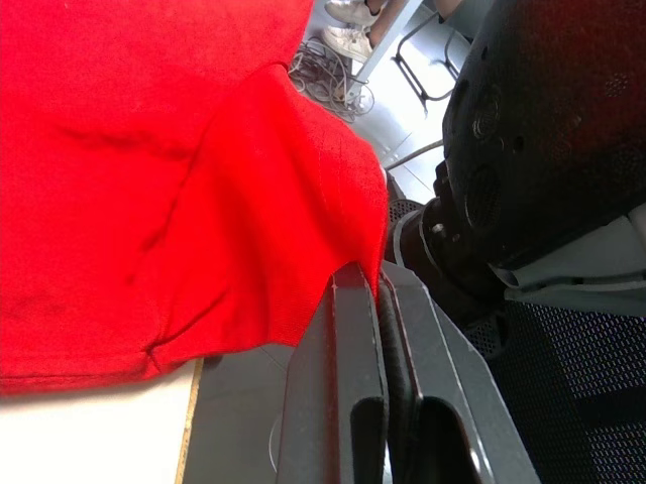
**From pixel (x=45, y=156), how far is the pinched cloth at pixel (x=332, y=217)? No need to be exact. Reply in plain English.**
Just about 12 cm.

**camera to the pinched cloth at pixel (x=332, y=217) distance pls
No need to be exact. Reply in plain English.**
About 10 cm from the camera.

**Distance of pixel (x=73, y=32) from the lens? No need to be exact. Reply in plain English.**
Estimated at 17 cm.

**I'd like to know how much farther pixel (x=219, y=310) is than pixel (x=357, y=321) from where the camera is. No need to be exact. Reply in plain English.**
7 cm farther.

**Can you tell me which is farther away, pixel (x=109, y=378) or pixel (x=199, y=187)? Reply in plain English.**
Farther: pixel (x=199, y=187)

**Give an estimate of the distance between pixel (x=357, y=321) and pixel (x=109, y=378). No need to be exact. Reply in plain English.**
roughly 9 cm

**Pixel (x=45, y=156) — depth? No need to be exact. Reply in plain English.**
Depth: 15 cm.

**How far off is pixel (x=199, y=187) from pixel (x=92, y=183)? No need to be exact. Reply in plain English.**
I'd say 4 cm.

